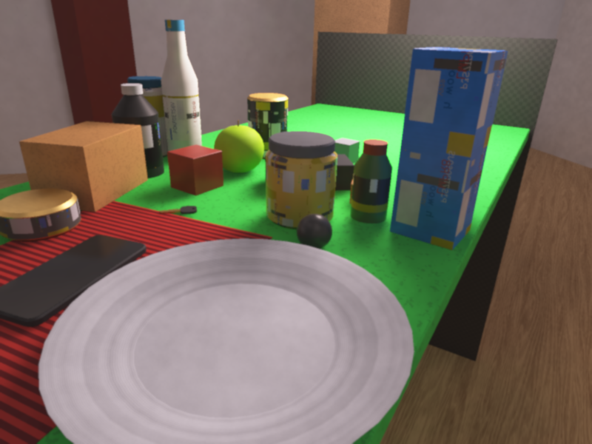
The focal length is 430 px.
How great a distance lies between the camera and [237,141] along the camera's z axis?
2.208ft

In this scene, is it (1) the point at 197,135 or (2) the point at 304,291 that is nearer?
(2) the point at 304,291

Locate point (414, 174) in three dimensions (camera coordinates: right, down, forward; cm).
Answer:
(13.2, -5.4, 48.1)

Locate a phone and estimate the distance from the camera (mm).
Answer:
(64, 279), 395 mm

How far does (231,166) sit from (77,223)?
0.26 meters

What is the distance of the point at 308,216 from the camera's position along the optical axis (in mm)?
466

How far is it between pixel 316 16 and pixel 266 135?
1037 mm

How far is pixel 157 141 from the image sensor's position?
678 mm

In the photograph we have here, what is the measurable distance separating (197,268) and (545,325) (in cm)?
160.6

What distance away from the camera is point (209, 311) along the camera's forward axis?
14.27 inches

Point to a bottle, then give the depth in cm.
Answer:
(371,183), 52.3 cm

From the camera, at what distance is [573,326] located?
1596 mm

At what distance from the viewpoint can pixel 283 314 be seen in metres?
0.36

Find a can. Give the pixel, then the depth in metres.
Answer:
(267, 115), 0.760 metres

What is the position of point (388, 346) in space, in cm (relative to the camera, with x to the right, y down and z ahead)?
(6.7, 8.9, 30.7)

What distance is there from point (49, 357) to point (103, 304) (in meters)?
0.07

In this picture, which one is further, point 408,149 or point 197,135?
point 197,135

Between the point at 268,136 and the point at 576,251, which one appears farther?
the point at 576,251

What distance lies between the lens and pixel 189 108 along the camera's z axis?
73.2 cm

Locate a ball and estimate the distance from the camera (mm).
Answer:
(314,231), 454 mm

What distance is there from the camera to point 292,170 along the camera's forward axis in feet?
1.60
